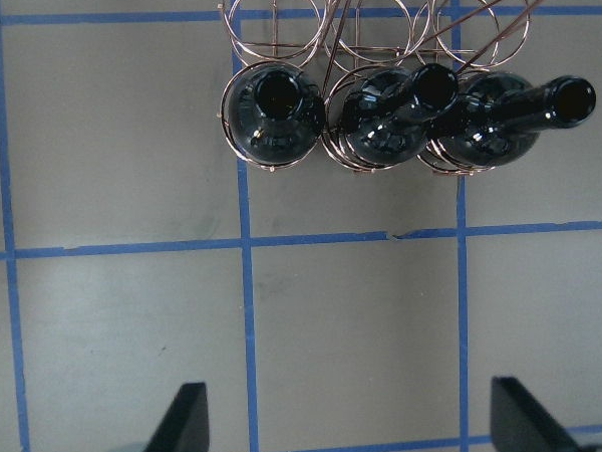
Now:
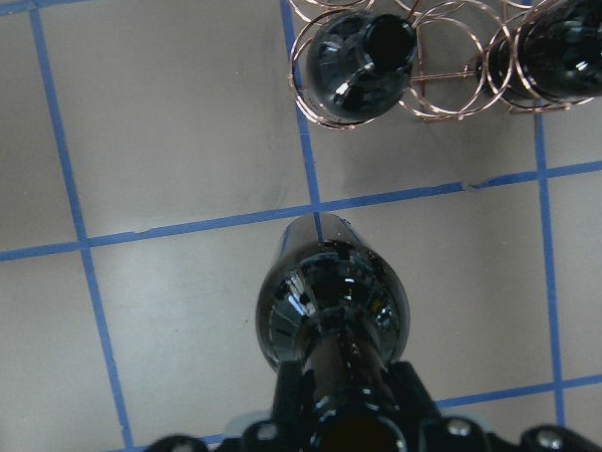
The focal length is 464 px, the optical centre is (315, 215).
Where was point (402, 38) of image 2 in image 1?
[292, 92]
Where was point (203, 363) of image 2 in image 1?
[115, 387]
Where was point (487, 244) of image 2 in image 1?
[405, 294]
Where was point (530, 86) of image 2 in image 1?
[439, 151]
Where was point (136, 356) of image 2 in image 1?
[48, 373]
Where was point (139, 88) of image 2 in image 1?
[87, 111]
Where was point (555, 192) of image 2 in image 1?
[472, 249]
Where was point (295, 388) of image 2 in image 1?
on the gripper
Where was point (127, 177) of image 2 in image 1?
[64, 193]
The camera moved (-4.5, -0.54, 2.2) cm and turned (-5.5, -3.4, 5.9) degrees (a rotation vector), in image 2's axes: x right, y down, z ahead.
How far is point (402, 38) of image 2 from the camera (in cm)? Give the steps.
Match in image 1: (292, 92)
Lens distortion: small
With the camera's turn undone = (292, 92) rotated by (5.5, 3.4, -5.9) degrees = (304, 45)
Disparity in x = 304 − 402 = -98 px
Pixels from centre = 304 − 315 = -11 px
Depth = (focal length × move right − pixels from centre × move ahead) / disparity = (464 × (-4.5) − (-11) × 2.2) / (-98) = (-2088 − (-24.2)) / (-98) = -2063.8 / (-98) = 21.1 cm
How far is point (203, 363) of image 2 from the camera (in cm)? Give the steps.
Match in image 1: (115, 387)
Lens distortion: small
With the camera's turn undone = (115, 387) rotated by (5.5, 3.4, -5.9) degrees = (168, 352)
Disparity in x = 168 − 203 = -35 px
Pixels from centre = 168 − 315 = -147 px
Depth = (focal length × move right − pixels from centre × move ahead) / disparity = (464 × (-4.5) − (-147) × 2.2) / (-35) = (-2088 − (-323.4)) / (-35) = -1764.6 / (-35) = 50.4 cm
